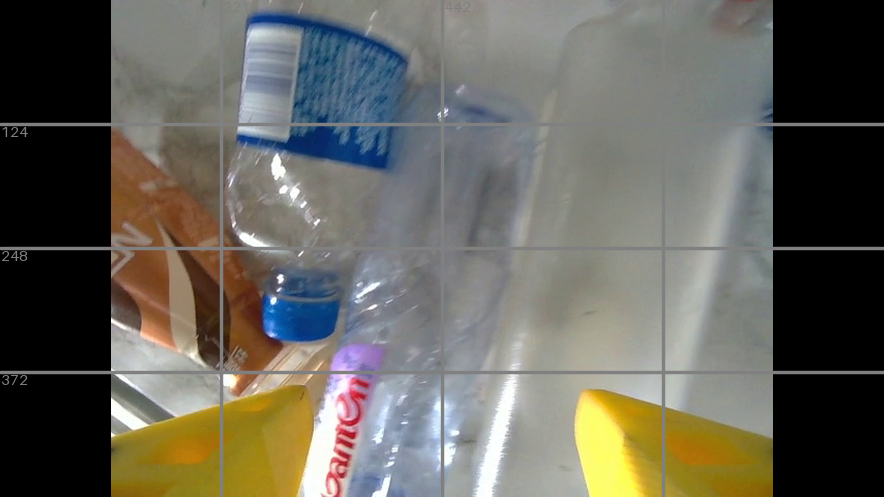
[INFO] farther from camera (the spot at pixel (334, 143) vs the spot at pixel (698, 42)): the spot at pixel (698, 42)
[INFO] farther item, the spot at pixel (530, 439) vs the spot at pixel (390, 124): the spot at pixel (530, 439)
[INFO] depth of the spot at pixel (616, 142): 16.0 cm
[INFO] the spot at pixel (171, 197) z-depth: 15.9 cm
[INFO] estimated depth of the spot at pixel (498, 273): 17.3 cm
